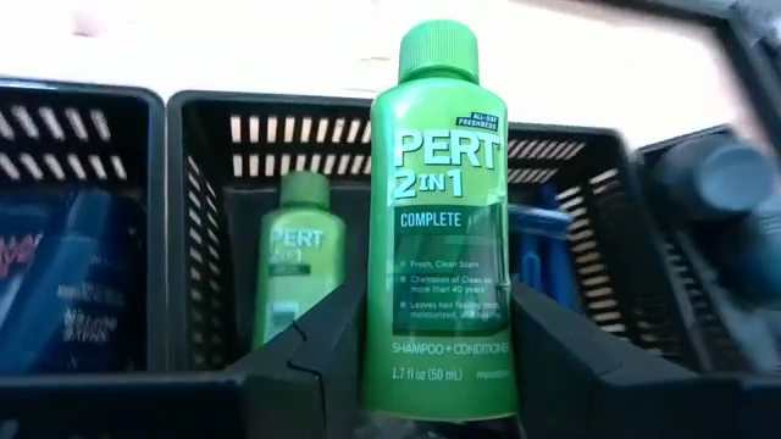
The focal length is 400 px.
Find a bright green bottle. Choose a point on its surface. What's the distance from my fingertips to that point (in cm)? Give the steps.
Where the fingertips would meet: pixel (430, 292), depth: about 11.0 cm
Bright green bottle: pixel (446, 209), depth: about 8.9 cm
Forward = object depth - fingertip depth = 8.9 - 11.0 = -2.1 cm
Right of the fingertips: about 0.2 cm
Down from the fingertips: about -2.2 cm
Distance = sqrt(forward^2 + right^2 + down^2) = sqrt((-2.1)^2 + 0.2^2 + (-2.2)^2) = 3.0 cm
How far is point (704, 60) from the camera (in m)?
0.449
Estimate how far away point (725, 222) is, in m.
0.224
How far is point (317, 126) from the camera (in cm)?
16.9
